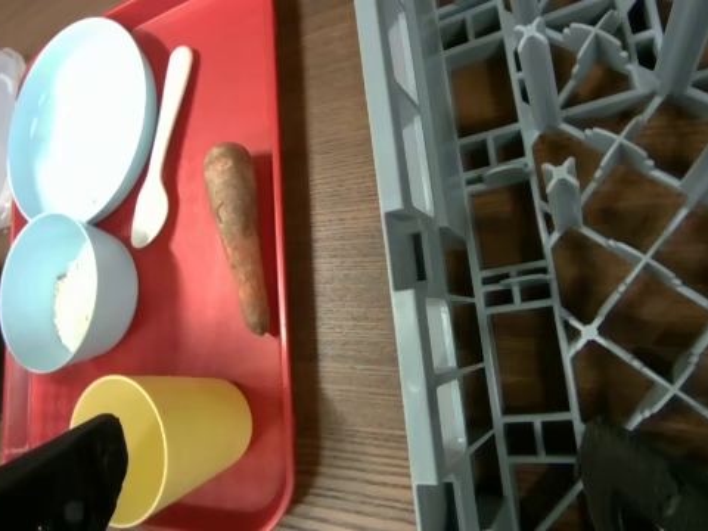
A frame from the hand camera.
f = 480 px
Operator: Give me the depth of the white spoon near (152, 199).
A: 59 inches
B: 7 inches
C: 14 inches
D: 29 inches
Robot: C
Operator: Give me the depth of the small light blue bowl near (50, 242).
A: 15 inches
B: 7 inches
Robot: A
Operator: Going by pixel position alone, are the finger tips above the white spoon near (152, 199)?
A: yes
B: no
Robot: B
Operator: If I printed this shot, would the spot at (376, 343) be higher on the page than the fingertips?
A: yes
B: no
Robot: A
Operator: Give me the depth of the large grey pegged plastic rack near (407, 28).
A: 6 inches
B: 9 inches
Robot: B
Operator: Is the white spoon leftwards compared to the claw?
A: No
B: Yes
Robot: B
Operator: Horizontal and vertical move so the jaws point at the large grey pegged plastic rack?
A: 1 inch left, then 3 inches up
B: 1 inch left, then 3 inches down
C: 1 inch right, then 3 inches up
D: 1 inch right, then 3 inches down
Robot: C
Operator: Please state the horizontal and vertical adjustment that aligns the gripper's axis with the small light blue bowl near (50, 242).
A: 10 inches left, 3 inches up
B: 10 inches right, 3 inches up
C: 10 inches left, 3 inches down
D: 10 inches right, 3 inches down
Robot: C
